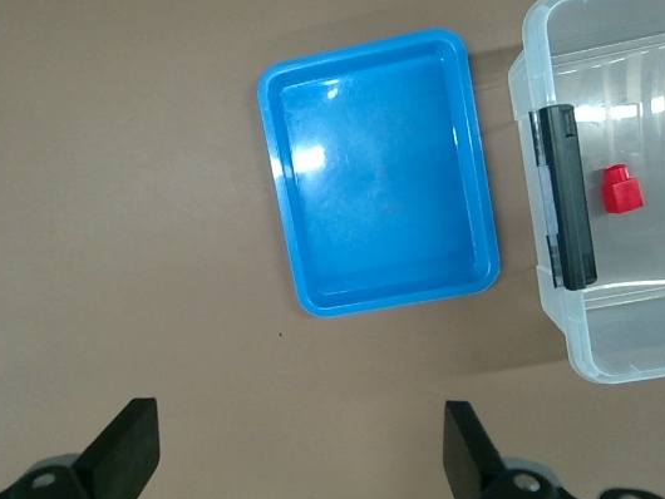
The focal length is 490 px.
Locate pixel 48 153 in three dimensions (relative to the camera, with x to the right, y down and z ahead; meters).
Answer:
(-0.398, -0.134, 0.674)

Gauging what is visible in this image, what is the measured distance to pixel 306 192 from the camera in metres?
0.65

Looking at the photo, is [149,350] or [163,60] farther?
[149,350]

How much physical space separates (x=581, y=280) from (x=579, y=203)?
74 mm

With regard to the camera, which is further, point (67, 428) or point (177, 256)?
point (67, 428)

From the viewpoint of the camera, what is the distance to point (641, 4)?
0.48m

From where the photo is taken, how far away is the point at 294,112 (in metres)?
0.64

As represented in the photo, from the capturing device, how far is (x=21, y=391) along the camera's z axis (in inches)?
28.47

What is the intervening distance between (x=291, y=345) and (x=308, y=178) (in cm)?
23.3

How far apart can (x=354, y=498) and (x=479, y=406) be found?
0.743ft

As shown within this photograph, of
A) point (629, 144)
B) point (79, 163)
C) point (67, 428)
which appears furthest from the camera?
point (67, 428)

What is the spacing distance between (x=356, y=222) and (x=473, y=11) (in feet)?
1.00

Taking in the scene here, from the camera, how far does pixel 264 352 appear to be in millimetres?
687

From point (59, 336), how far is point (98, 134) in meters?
0.30

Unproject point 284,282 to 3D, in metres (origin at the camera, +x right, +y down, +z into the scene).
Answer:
(-0.067, 0.046, 0.672)

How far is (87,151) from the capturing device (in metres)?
0.67

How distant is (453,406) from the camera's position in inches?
5.96

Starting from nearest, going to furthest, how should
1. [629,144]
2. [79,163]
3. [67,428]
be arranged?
[629,144] → [79,163] → [67,428]

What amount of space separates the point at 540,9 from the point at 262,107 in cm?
33.3

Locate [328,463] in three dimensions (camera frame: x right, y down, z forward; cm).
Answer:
(-0.6, 30.8, 70.1)

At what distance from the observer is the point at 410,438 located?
0.69 m

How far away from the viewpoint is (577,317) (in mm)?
481

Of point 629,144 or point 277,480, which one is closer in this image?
point 629,144
